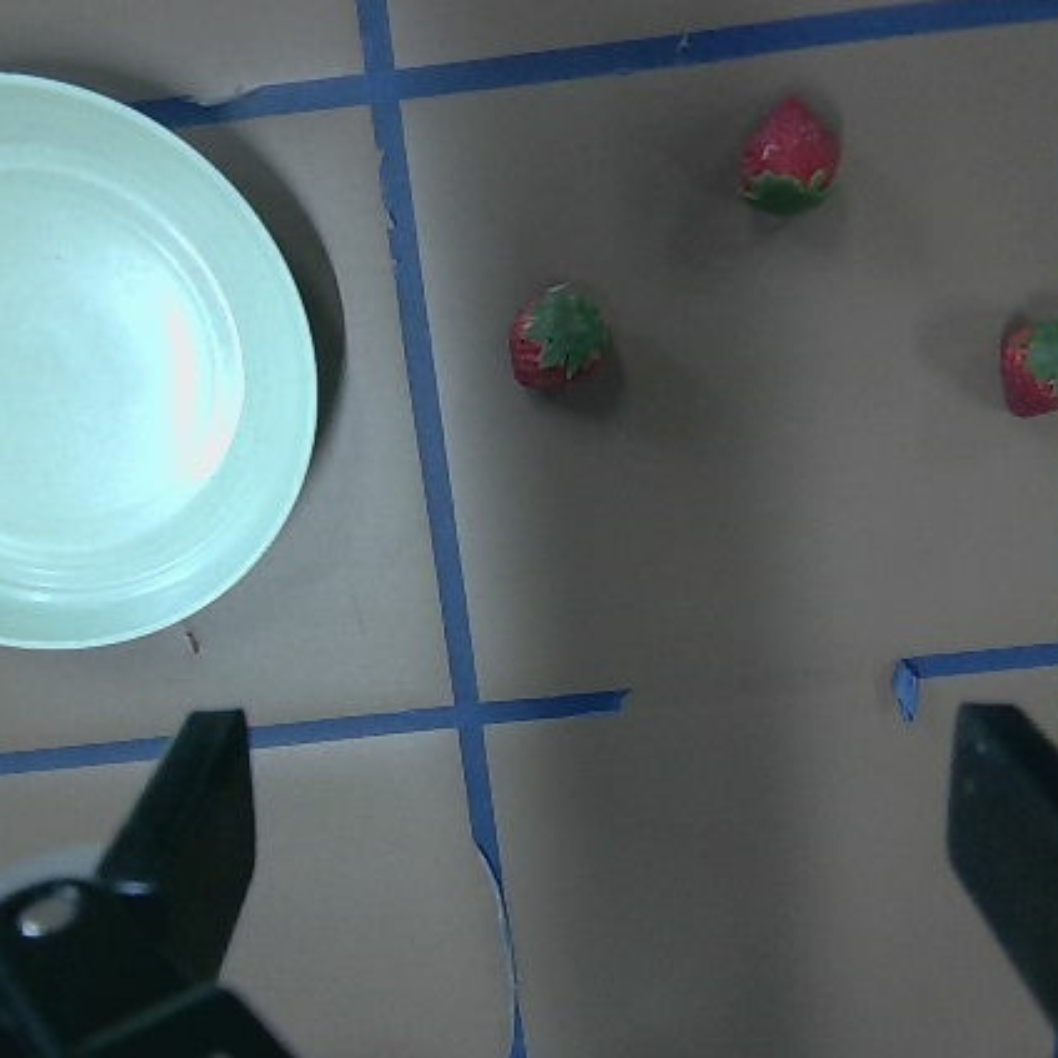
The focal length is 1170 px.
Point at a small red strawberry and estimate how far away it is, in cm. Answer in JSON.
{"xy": [789, 158], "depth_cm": 36.2}
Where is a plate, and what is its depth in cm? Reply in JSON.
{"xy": [21, 335], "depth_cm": 40.3}
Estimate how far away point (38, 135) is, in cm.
37.6
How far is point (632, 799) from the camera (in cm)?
46.8
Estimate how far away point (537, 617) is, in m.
0.442
